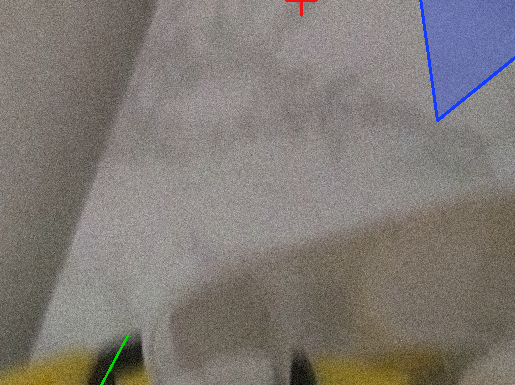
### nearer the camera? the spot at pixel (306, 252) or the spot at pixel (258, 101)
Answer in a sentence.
When the spot at pixel (306, 252) and the spot at pixel (258, 101) are compared by distance to the camera, the closer is the spot at pixel (306, 252).

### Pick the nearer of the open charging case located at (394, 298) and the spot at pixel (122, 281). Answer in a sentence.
Between the spot at pixel (122, 281) and the open charging case located at (394, 298), the nearer to the camera turns out to be the open charging case located at (394, 298).

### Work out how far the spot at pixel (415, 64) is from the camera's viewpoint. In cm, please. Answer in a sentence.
The camera is separated from the spot at pixel (415, 64) by 55.4 centimeters.

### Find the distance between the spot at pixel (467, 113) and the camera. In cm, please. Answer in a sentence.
The camera is separated from the spot at pixel (467, 113) by 51.3 centimeters.

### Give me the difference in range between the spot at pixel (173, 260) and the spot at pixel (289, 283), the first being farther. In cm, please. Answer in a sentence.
The spot at pixel (173, 260) is farther from the camera than the spot at pixel (289, 283) by 53.4 centimeters.

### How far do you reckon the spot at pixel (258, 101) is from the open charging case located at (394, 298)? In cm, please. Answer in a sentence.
The open charging case located at (394, 298) lies at a distance from the spot at pixel (258, 101) of about 55.2 centimeters.

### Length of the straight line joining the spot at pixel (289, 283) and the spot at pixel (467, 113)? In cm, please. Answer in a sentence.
The direct distance between the spot at pixel (289, 283) and the spot at pixel (467, 113) works out to 43.8 centimeters.

